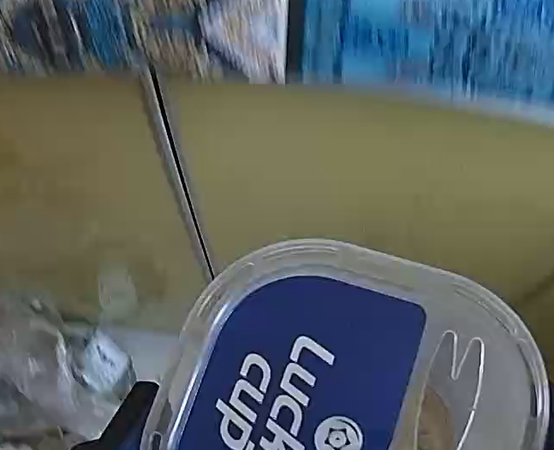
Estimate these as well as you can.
Query: What depth would a depth sensor at the camera report for the point at x=532, y=38?
Result: It's about 7.2 inches away.
Query: Am I right that the point at x=387, y=444 is closer to the camera than the point at x=218, y=219, or not? Answer yes or no.
Result: Yes
Query: Give the depth of the point at x=372, y=234 relative to the camera.
Result: I'd estimate 16.2 inches.
Query: What's the as-the-crow-flies distance from the point at x=318, y=50 to the point at x=387, y=444?
Result: Just about 6.4 inches.
Query: Need depth of the point at x=23, y=222 from the camera.
Result: Around 18.5 inches.
Query: Which sits in front relative to the camera, the point at x=318, y=50 or the point at x=101, y=191?
Result: The point at x=318, y=50, by the look of it.
